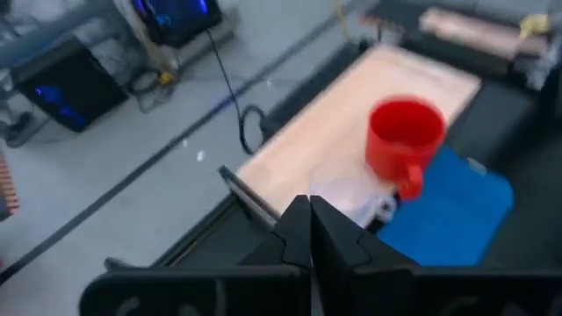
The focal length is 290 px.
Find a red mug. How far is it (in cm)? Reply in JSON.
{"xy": [407, 121], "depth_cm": 37.2}
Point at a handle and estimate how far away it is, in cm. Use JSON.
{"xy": [410, 187], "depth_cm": 31.9}
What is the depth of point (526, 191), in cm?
50.3
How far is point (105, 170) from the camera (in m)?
1.789
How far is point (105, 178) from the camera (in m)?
1.751
